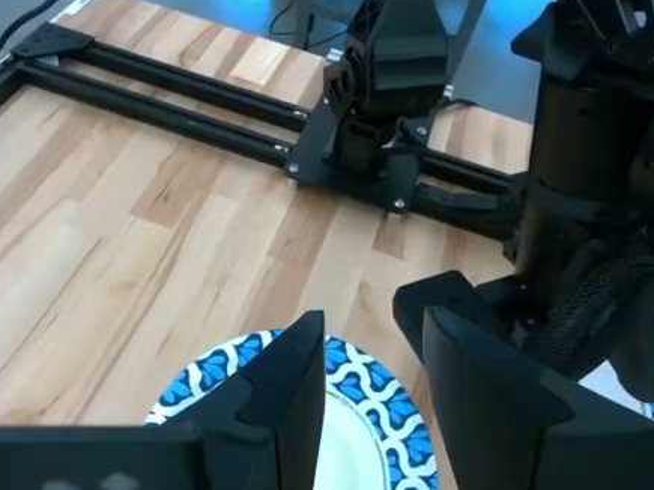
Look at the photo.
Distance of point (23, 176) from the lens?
I'd estimate 44.9 cm.
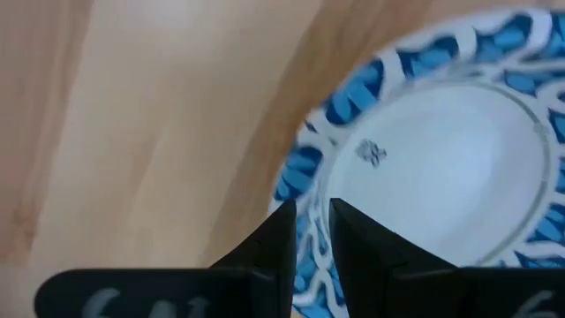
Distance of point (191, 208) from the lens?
I'd estimate 16.4 cm.
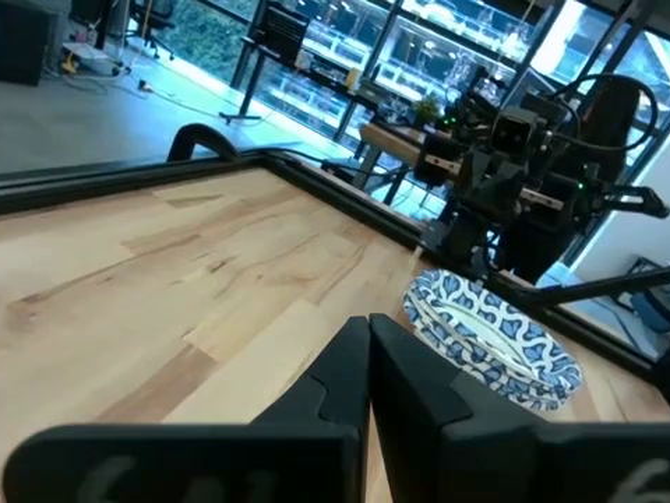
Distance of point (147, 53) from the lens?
I'd estimate 474.7 cm.
